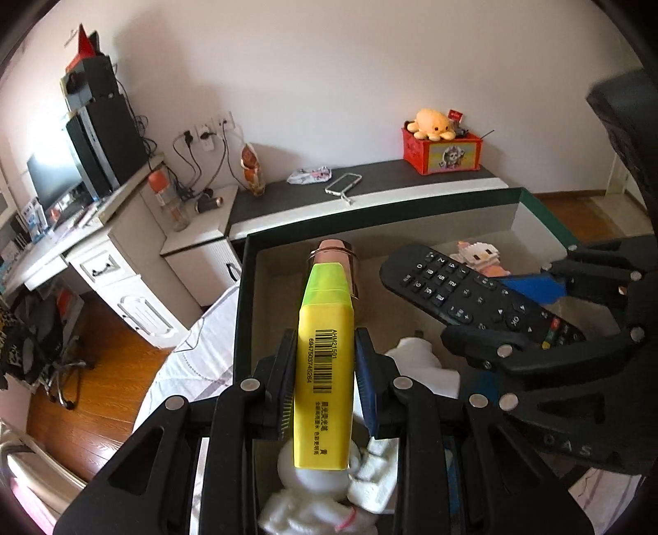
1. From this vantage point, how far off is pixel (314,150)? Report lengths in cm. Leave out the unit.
101.7
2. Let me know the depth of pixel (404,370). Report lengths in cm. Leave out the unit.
10.8
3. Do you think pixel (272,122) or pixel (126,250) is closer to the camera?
pixel (126,250)
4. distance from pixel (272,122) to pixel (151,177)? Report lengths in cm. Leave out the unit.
52.4
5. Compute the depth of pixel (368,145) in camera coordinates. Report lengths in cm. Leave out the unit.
102.6
